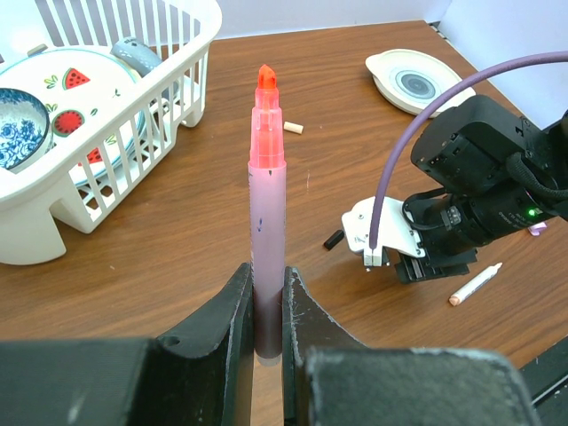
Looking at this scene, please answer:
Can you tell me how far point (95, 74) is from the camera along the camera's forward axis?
0.45m

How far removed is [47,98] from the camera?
0.45 meters

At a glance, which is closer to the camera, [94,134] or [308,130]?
[94,134]

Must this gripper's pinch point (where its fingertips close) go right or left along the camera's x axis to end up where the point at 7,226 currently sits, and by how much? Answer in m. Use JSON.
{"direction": "left", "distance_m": 0.230}

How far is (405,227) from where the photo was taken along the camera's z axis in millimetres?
338

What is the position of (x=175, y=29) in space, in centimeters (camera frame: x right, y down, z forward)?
(-18.2, -29.6, 54.5)

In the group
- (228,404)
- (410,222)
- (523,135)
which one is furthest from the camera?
(410,222)

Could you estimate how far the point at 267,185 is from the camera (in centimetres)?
9.8

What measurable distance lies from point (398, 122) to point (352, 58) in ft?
0.62

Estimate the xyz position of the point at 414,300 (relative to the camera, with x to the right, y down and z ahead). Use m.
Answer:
(0.157, 0.107, 0.436)

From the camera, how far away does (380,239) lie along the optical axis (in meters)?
0.31

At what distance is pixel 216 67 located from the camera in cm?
61.2

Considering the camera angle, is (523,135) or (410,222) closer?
(523,135)

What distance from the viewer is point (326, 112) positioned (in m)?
0.60

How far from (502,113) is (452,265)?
172mm

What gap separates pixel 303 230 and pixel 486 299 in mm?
260

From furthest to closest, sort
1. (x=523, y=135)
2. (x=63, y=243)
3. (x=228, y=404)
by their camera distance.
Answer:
(x=63, y=243) → (x=523, y=135) → (x=228, y=404)

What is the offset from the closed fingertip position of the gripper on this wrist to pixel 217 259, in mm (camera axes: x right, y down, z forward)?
(-79, 29, 271)

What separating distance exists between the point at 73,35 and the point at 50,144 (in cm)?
24.1

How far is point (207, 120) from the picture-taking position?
53.9 cm

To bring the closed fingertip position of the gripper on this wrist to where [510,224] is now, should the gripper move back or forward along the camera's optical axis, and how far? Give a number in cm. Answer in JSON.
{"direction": "forward", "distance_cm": 13.8}

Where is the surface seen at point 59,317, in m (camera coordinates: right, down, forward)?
(-0.239, 0.105, 0.354)

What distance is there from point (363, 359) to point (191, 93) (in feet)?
1.53

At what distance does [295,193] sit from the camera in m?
0.49

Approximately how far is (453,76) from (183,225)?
0.60m

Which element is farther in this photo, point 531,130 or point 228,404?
point 531,130

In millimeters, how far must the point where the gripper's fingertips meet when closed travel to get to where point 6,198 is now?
231
